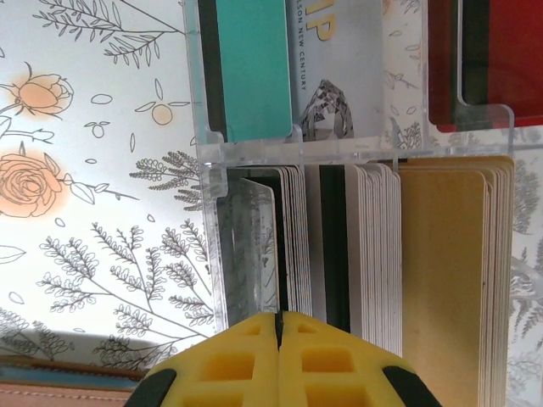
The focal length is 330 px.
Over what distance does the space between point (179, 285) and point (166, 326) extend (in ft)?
0.071

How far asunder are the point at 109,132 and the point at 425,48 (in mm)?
132

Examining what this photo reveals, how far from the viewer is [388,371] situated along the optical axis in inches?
2.40

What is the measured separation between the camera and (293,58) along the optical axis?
13.0cm

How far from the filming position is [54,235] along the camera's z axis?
14.4 cm

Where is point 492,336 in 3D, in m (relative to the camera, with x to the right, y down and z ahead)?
(0.068, 0.042, 0.102)

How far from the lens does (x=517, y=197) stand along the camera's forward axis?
24.5 centimetres

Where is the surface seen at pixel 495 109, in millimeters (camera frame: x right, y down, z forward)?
(72, -31, 107)

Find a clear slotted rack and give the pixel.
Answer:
(254, 151)

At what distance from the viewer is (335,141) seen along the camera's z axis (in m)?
0.124

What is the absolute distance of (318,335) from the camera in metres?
0.075

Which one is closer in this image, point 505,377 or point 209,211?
point 505,377

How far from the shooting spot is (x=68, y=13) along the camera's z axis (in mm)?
136

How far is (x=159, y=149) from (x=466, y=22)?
0.428 feet

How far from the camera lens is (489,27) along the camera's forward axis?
0.105 meters

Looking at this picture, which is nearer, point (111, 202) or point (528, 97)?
point (528, 97)

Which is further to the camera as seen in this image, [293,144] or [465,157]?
[293,144]

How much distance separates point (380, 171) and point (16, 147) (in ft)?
0.473
